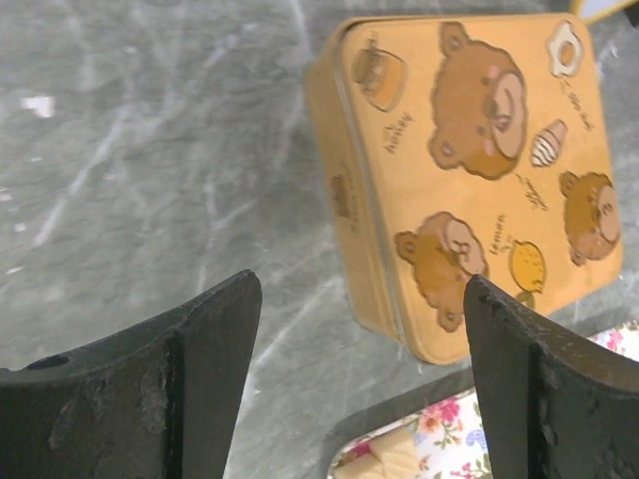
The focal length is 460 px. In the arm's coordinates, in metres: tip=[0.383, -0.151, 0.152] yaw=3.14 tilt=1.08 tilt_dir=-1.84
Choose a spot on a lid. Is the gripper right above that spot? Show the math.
Lid: pixel (473, 94)
Spot straight below the gripper: (265, 280)
Offset right in the picture ≈ 0.097 m
Offset up in the picture ≈ 0.107 m
Picture right, in the arm's axes = (cos(yaw), sin(yaw)) = (cos(3.14), sin(3.14)) = (-1.000, 0.002)
Picture up, in the arm's axes = (-sin(yaw), cos(yaw)) = (-0.002, -1.000)
Move = offset right × picture right + offset up × picture up = 0.097 × (-1.000, 0.002) + 0.107 × (-0.002, -1.000) = (-0.097, -0.107) m
Goal = tip + move = (0.383, -0.151) + (-0.097, -0.107) = (0.286, -0.258) m
Distance to move = √((-0.097)² + (-0.107)²) = 0.144 m
Lined up (within 0.02 m)? 0.144 ≥ 0.02, so no
